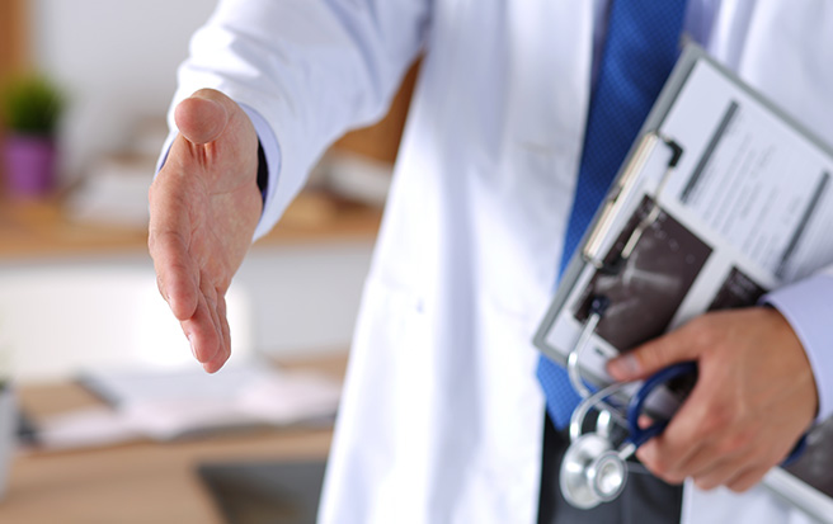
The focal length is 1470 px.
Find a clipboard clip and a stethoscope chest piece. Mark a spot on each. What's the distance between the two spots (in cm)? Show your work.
Clipboard clip: at (619, 199), depth ≈ 95.3 cm
Stethoscope chest piece: at (592, 472), depth ≈ 94.0 cm
Offset in the image plane ≈ 17.6 cm
Depth offset = 95.3 - 94.0 = 1.3 cm
Total distance = √(offset in the image plane² + depth offset²) = √(17.6² + 1.3²) = 17.6 cm
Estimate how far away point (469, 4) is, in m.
1.07
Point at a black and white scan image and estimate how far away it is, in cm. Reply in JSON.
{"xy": [645, 279], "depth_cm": 99.0}
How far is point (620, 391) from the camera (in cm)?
100.8
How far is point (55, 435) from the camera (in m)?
1.41
